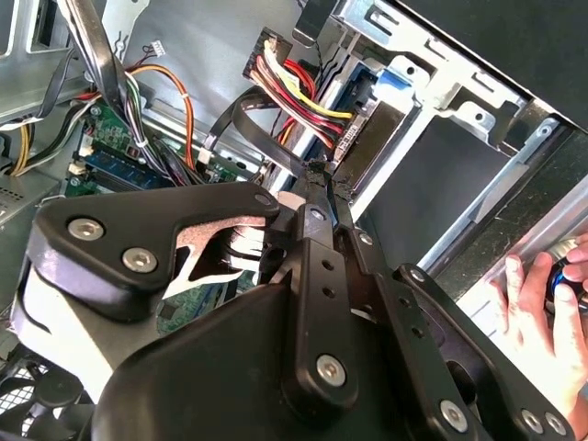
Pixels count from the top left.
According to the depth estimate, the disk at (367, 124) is 160 millimeters from the camera.
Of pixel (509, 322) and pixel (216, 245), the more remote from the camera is pixel (509, 322).
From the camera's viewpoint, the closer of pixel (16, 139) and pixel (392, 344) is pixel (392, 344).
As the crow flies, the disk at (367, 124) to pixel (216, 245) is 90 millimeters.
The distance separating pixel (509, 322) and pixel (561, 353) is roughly 52 millimeters.
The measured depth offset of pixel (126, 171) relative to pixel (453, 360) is 203 millimeters.
